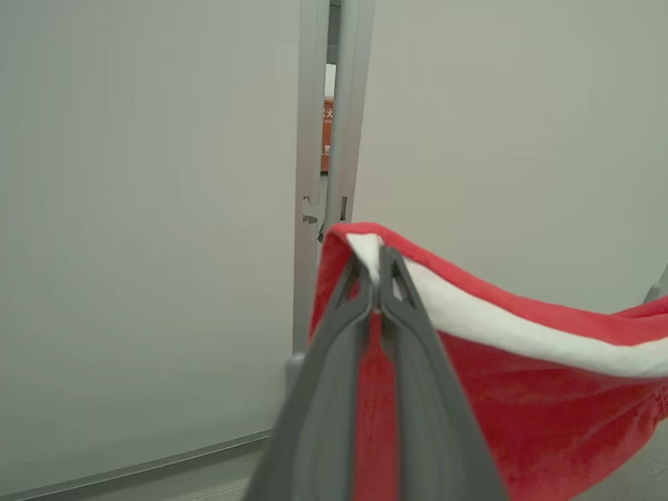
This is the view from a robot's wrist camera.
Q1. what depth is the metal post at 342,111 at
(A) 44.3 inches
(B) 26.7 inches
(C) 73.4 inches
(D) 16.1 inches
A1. (D) 16.1 inches

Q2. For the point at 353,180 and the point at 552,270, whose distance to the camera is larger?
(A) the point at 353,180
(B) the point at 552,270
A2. (B) the point at 552,270

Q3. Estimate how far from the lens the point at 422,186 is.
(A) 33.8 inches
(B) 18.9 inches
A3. (B) 18.9 inches

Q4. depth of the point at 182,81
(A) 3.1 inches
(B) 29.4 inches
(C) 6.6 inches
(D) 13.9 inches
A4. (D) 13.9 inches

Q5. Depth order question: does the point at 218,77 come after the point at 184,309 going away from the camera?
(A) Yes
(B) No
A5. (B) No

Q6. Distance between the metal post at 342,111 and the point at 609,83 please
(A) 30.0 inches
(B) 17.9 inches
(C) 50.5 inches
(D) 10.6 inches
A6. (B) 17.9 inches

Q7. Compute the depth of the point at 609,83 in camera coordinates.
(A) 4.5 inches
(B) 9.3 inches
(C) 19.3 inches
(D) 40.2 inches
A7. (C) 19.3 inches

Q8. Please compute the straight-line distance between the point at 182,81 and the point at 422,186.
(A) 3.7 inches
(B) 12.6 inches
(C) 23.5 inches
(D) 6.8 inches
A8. (B) 12.6 inches

